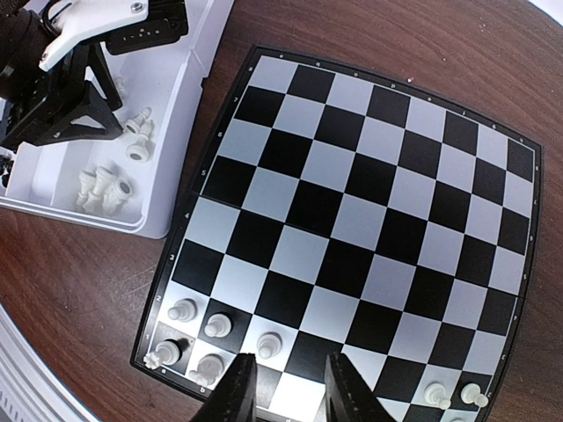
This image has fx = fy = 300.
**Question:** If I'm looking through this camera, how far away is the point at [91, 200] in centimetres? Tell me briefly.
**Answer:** 21.5 centimetres.

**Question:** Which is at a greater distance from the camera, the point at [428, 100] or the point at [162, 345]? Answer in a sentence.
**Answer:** The more distant is the point at [428, 100].

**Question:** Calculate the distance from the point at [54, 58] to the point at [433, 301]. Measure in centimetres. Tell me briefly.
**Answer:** Looks like 28.5 centimetres.

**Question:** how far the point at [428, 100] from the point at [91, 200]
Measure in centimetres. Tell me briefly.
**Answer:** Best guess: 29.1 centimetres.

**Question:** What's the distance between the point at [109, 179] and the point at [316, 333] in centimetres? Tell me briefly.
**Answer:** Close to 19.8 centimetres.

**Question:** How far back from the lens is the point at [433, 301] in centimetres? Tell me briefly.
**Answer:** 18.1 centimetres, roughly.

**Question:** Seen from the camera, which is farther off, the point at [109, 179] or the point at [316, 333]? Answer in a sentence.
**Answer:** The point at [109, 179] is the farther one.

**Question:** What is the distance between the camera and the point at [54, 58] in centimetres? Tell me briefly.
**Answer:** 12.1 centimetres.

